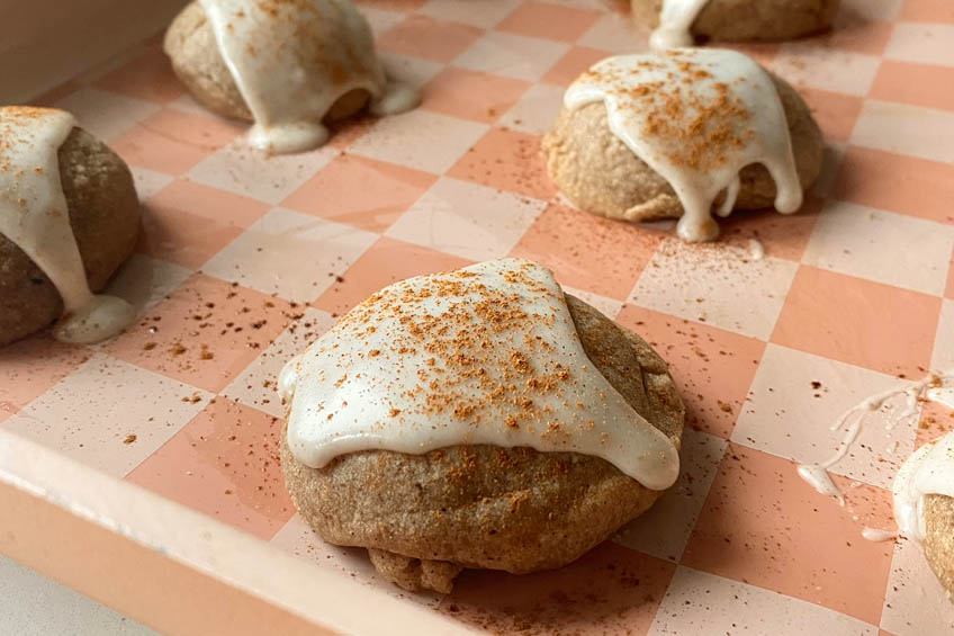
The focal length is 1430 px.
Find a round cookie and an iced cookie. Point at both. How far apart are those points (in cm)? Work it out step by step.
Round cookie: at (491, 485), depth ≈ 23.6 cm
Iced cookie: at (478, 424), depth ≈ 23.4 cm
Offset in the image plane ≈ 1.0 cm
Depth offset = 23.6 - 23.4 = 0.2 cm
Distance = sqrt(offset in the image plane^2 + depth offset^2) = sqrt(1.0^2 + 0.2^2) = 1.0 cm
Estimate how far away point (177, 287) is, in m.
0.310
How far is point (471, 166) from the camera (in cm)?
34.8
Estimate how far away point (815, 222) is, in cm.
32.2
